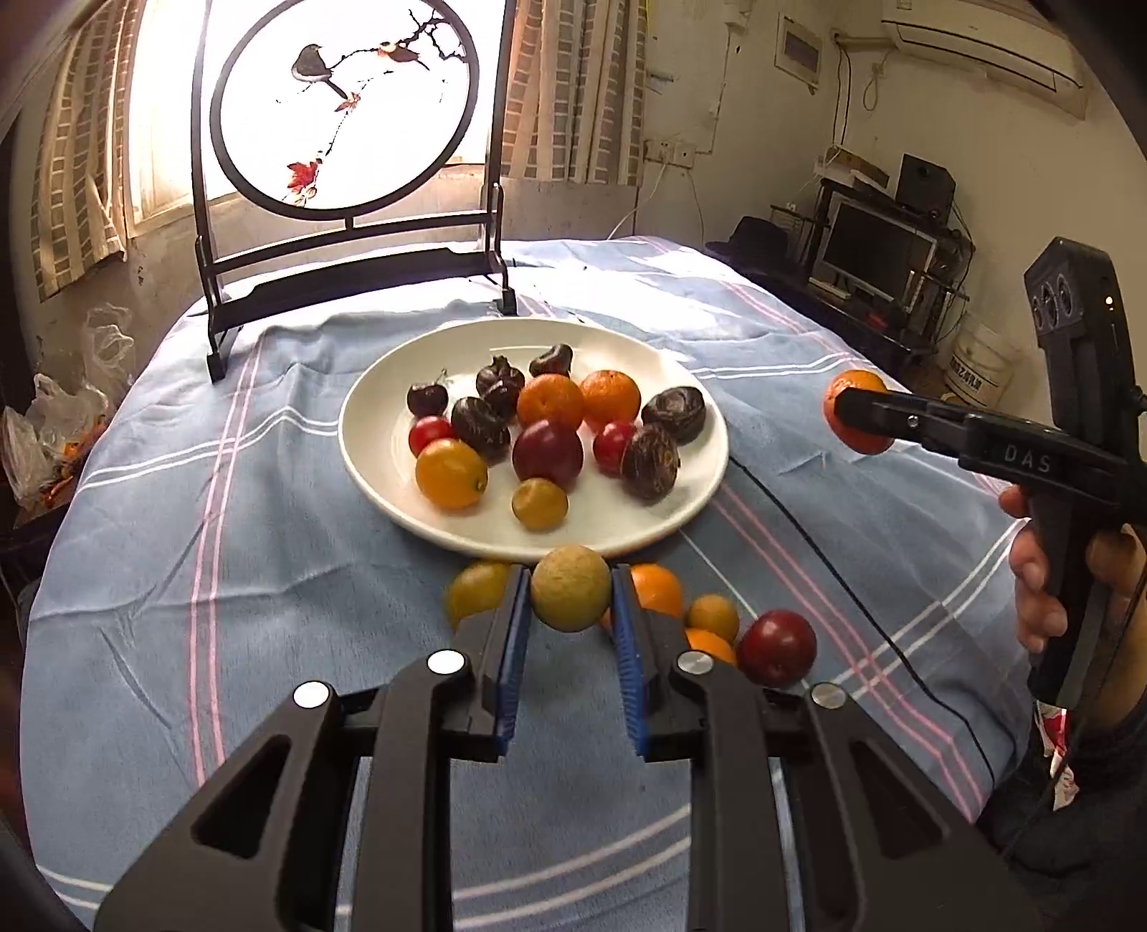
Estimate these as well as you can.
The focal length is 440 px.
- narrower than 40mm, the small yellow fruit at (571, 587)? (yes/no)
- yes
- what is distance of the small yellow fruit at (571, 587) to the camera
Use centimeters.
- 10.8cm
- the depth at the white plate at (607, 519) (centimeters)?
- 24.9cm
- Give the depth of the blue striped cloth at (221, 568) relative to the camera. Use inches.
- 7.5in
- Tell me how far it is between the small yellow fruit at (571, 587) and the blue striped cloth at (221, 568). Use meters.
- 0.219m
